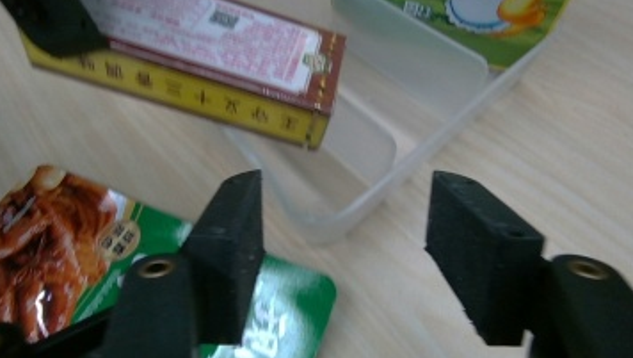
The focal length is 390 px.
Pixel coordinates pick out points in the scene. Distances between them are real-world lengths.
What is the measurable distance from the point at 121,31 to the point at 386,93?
18.7cm

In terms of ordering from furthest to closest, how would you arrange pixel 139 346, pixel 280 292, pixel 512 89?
pixel 512 89 → pixel 280 292 → pixel 139 346

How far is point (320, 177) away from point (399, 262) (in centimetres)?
7.2

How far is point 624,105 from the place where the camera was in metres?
0.271

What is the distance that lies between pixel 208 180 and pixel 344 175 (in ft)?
0.292

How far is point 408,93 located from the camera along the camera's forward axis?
11.10 inches

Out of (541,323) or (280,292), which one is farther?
(280,292)

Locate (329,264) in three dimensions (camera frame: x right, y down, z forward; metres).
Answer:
(0.008, 0.049, 0.222)

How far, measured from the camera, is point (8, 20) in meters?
0.351

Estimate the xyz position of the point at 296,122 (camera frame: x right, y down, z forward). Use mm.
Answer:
(-8, -23, 159)

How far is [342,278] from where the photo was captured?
218mm

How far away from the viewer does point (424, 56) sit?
242mm

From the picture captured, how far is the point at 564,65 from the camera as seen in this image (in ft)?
0.963

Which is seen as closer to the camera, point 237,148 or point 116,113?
point 237,148

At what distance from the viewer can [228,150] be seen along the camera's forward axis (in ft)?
0.869

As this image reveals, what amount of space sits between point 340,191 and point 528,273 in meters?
0.177

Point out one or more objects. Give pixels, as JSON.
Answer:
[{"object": "clear plastic container", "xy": [381, 141]}]

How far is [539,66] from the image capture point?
29.3 cm
